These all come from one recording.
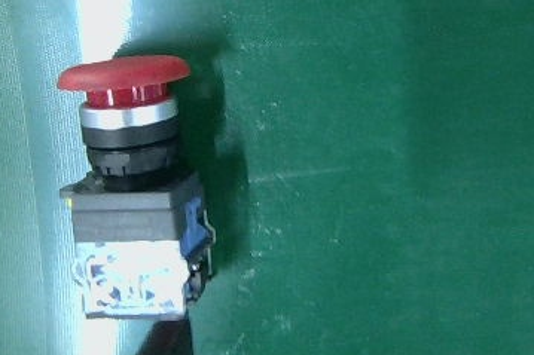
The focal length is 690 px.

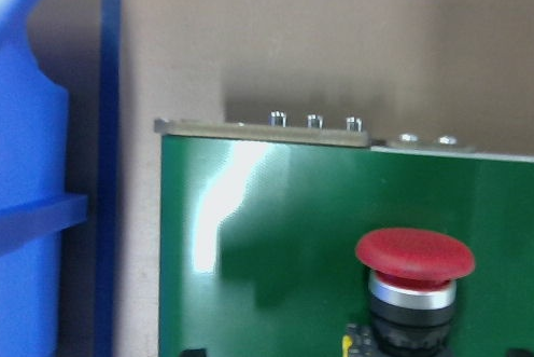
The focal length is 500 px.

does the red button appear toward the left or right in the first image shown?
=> left
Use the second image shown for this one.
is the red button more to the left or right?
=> right
